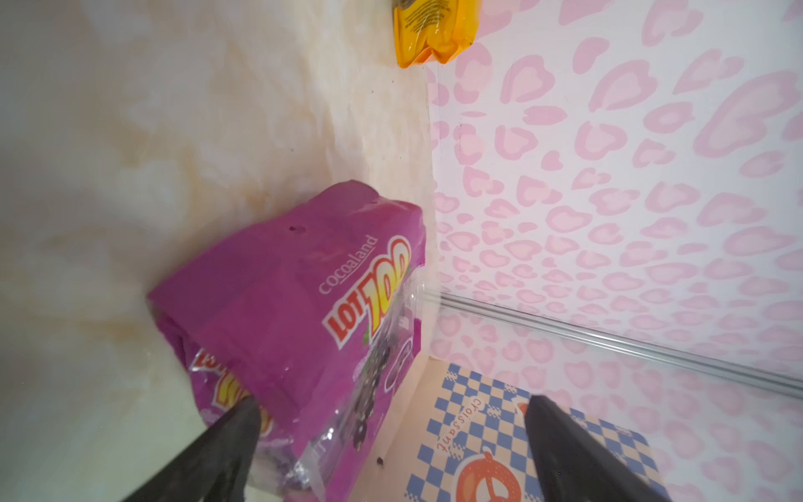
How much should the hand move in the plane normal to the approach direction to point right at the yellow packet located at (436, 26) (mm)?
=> right: 44 mm / up: 142 mm
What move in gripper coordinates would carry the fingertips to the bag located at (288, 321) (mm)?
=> left: 36 mm / up: 20 mm / forward: 20 mm
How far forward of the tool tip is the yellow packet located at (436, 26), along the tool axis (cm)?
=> 24.0 cm
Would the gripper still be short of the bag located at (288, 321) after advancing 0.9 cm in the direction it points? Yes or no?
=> yes
